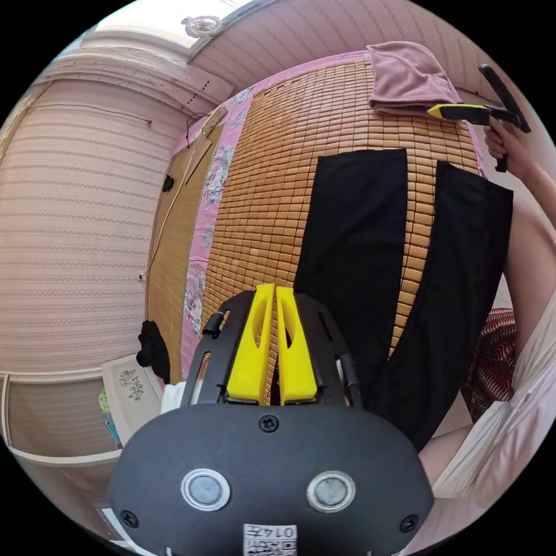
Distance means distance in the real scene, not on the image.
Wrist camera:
**Question:** distance between pixel column 292, row 158 and pixel column 149, row 260?
**Answer:** Approximately 169.3 cm.

**Question:** Can you tell how far pixel column 377, row 365 is from the camera?
**Answer:** About 34.0 cm from the camera.

**Question:** Find the distance between pixel column 232, row 136 and pixel column 155, row 368.
**Answer:** Approximately 189.6 cm.

**Question:** i need the depth for pixel column 292, row 158
**Answer:** 52.9 cm from the camera.

**Question:** From this vantage point, how far off is pixel column 155, row 368?
**Answer:** I'd estimate 126.3 cm.

**Question:** I'd like the distance from the camera to pixel column 232, row 136.
**Answer:** It's about 75.6 cm away.

**Question:** Okay, pixel column 149, row 260 versus pixel column 343, row 227: which one's closer to the camera?
**Answer:** Pixel column 343, row 227, by the look of it.

**Question:** how far away is pixel column 377, row 365 from pixel column 377, row 229
**Answer:** 31.8 cm or so.

